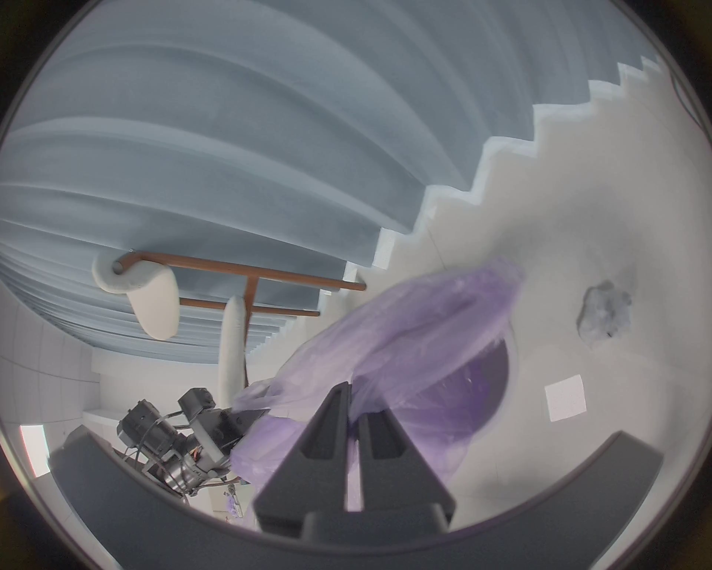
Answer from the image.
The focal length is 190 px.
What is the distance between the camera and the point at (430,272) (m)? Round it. 0.49
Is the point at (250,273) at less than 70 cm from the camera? Yes
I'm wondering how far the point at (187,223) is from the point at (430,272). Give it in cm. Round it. 67
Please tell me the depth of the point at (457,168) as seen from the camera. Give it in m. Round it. 0.34
